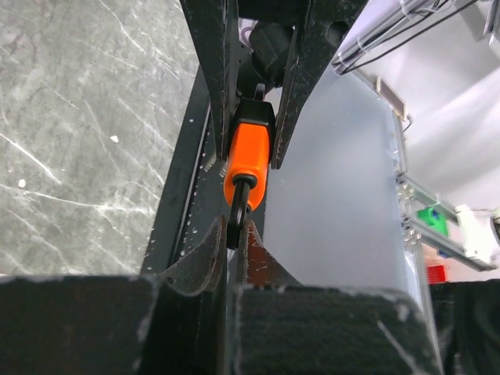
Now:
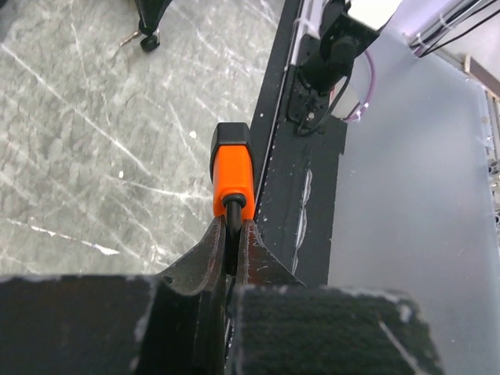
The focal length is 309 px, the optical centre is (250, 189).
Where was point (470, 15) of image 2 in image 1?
[382, 42]
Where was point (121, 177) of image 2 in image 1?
[22, 187]
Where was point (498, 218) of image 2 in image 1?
[403, 223]
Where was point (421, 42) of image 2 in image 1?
[342, 61]
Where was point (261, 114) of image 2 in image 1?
[191, 120]
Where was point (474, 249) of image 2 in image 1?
[385, 252]
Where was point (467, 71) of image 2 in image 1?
[378, 91]
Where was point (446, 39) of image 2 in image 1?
[362, 61]
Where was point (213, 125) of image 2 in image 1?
[138, 129]
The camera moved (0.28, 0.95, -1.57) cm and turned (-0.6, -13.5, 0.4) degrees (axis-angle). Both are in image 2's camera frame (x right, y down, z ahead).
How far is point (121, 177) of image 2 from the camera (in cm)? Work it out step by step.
In image 1: (22, 187)
Lens distortion: small
Corrected for the turn = (22, 187) rotated by (0.6, 13.5, -0.4) degrees = (119, 185)
Shift in y = 185 - 177 = 8 px, too small to triangulate
Depth by eye ≈ 35.3 cm
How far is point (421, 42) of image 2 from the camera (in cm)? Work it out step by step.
In image 1: (342, 61)
Lens distortion: small
Corrected for the turn = (342, 61) rotated by (0.6, 13.5, -0.4) degrees = (429, 42)
Shift in x = 429 - 421 = 8 px, too small to triangulate
Depth by eye ≈ 68.4 cm
